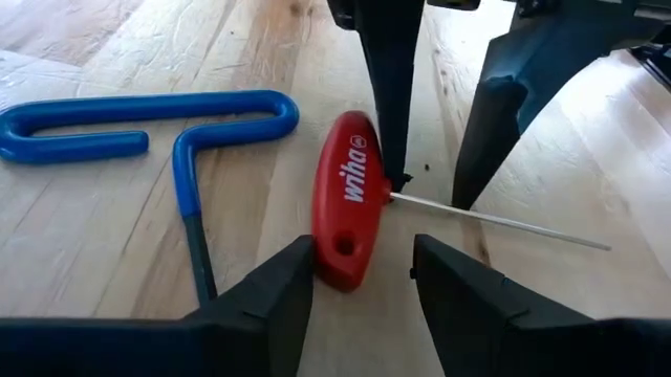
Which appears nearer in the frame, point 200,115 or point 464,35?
point 200,115

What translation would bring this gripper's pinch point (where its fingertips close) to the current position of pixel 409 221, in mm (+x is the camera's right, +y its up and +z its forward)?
(16, 8, 15)

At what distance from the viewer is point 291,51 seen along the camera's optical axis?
0.566 ft

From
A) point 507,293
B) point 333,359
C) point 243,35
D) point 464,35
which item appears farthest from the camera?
point 464,35

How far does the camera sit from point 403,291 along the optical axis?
0.351 feet

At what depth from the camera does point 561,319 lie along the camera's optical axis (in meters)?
0.06

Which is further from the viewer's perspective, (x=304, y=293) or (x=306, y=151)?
(x=306, y=151)

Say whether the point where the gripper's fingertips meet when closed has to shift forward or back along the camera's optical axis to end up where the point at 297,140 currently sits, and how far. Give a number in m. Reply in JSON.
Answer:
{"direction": "forward", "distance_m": 0.026}

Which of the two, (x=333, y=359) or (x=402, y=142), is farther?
(x=402, y=142)

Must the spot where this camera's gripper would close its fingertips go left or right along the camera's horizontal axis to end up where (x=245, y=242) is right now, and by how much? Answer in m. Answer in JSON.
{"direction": "left", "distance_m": 0.038}

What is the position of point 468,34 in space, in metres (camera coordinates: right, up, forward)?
(0.094, 0.114, 0.244)

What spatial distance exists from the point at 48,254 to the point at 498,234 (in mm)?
145

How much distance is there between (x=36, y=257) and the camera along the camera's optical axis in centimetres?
8.6

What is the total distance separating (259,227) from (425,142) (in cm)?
8.7

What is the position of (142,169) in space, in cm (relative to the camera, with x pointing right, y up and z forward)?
(-6.4, 0.7, 11.0)

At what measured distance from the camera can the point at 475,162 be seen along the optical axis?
12.1 cm

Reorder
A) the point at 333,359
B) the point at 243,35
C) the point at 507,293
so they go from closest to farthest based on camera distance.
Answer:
the point at 507,293, the point at 333,359, the point at 243,35

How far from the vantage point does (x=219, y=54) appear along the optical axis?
0.16 metres

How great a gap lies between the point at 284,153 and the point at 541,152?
0.441 feet

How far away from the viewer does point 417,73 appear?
191mm

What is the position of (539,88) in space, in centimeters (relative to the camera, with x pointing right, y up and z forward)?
(6.5, 3.3, 10.8)

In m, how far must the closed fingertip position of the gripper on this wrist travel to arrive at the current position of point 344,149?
0.03

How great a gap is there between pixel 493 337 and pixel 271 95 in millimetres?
115

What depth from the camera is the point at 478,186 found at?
12.5 cm

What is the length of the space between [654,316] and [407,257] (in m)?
0.10

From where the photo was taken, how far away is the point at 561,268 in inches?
5.11

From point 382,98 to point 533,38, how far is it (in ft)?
0.16
